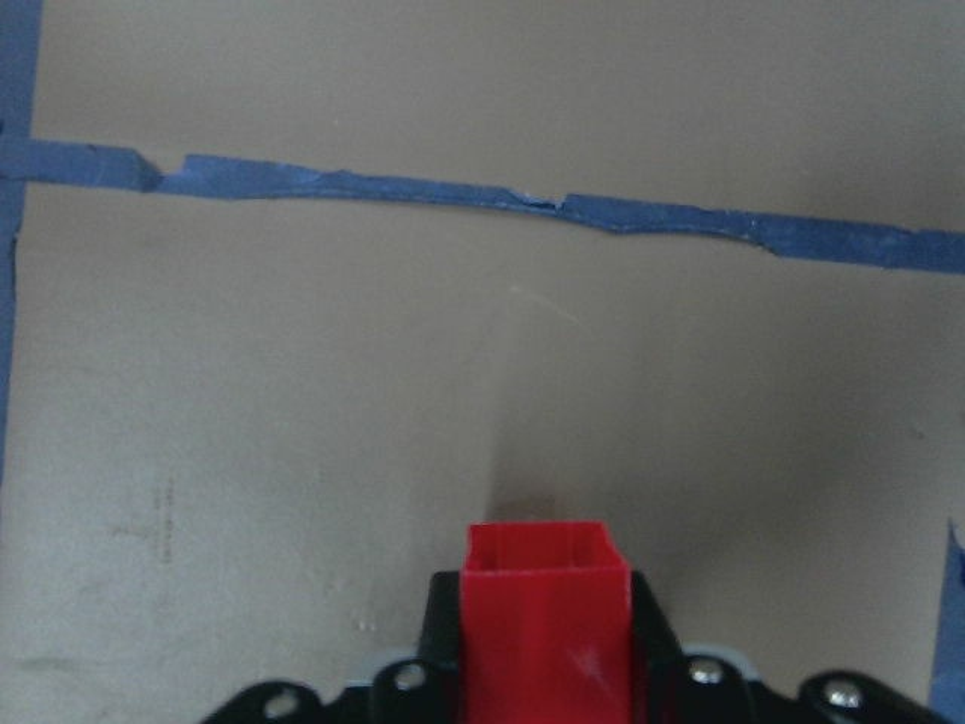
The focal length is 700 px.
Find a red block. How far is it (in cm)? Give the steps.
Pixel: (545, 587)
Edge pixels: (462, 624), (629, 622)
Apparent span = √((629 − 462)² + (624 − 622)²) = 167 px
Physical span ≈ 3.0 cm
Depth = focal length × physical span / apparent span = 700 × 3.0 / 167 = 12.6 cm
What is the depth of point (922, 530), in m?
0.169
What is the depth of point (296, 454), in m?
0.167
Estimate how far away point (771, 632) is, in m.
0.170
